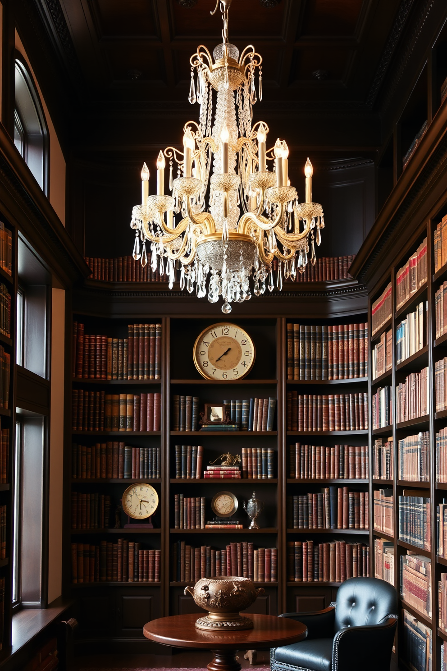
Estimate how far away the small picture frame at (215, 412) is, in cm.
662.9
